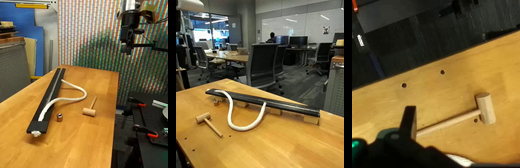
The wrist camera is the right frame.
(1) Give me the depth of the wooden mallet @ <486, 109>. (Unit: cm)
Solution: 46.0 cm
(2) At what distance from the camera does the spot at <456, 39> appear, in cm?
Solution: 133.6 cm
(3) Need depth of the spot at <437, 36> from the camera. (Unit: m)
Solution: 1.308 m
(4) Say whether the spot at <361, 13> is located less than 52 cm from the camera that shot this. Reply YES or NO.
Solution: YES
